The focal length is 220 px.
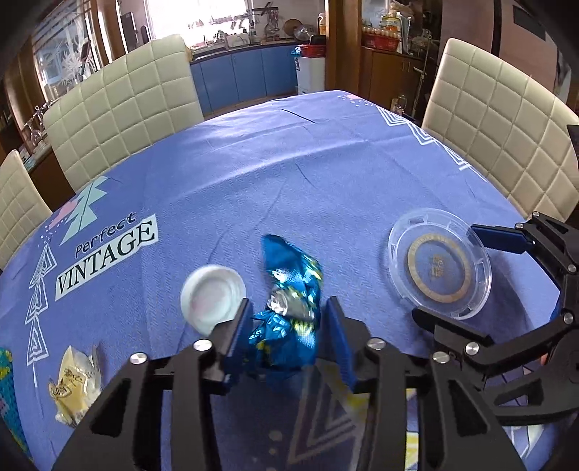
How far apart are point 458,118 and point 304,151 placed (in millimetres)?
380

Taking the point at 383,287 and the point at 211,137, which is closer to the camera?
the point at 383,287

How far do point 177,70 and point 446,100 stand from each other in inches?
22.31

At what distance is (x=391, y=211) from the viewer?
0.172 metres

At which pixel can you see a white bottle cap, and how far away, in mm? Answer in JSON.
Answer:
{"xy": [214, 295], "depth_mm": 120}

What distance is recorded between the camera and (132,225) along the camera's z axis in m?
0.186

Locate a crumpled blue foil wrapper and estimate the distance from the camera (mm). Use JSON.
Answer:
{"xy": [286, 308], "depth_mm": 106}

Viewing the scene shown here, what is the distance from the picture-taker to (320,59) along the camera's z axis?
4.205 feet

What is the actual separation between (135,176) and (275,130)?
0.202 metres

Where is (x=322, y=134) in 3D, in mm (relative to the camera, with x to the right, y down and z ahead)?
(40, -138, 249)

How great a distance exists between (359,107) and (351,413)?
39.7 cm

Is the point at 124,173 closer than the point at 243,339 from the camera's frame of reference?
No

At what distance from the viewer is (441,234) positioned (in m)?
0.155

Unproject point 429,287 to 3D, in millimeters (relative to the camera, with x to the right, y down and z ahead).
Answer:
(98, 28, 131)

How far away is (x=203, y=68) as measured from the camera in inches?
70.60

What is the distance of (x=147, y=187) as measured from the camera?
0.719ft

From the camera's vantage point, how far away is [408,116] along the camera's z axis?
143.6 cm

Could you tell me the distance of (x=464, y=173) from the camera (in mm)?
202

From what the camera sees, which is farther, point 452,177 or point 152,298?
point 452,177

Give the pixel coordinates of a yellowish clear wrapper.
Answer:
[74, 380]
